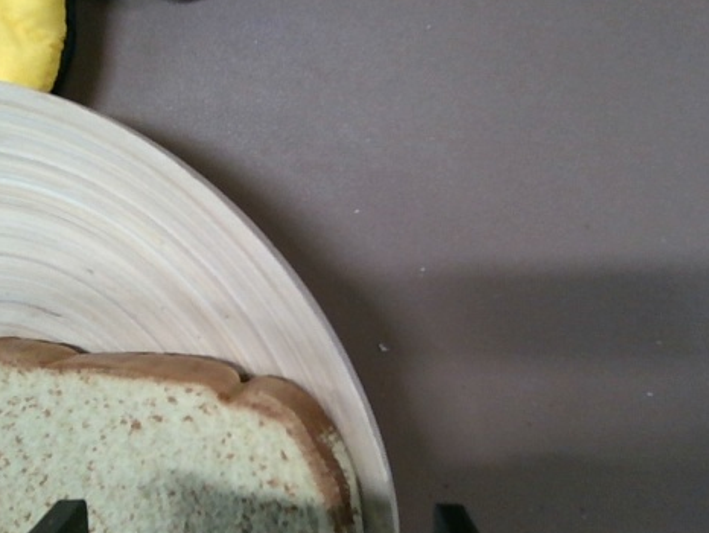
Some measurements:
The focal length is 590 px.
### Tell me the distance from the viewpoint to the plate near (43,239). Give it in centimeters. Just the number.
19

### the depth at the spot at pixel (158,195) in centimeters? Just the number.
17

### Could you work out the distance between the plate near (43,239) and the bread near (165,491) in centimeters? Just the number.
9

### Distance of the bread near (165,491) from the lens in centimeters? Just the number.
17

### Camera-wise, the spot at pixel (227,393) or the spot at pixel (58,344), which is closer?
spot at pixel (227,393)

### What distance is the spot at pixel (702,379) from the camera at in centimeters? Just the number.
19

